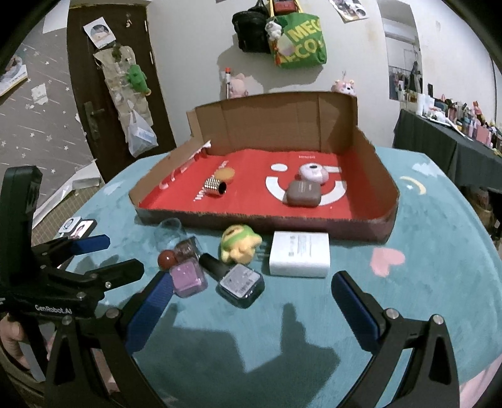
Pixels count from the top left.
To reach the box at 314,126, the green toy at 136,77 would have to move horizontally in the image, toward the right.
Camera depth of the box at 314,126 relative to the green toy: closer.
In this photo, the way the white charger must go, left or right, to reach the purple nail-polish bottle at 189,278 is left.
In image terms, the vertical direction the purple nail-polish bottle must move to reach the box at 314,126 is up.
In distance from the camera, the purple nail-polish bottle compared with the box at 314,126 is closer.
toward the white charger, the camera-relative depth direction for the green toy: closer
For the purple nail-polish bottle versus the green toy in the camera frame, the vertical direction is down.
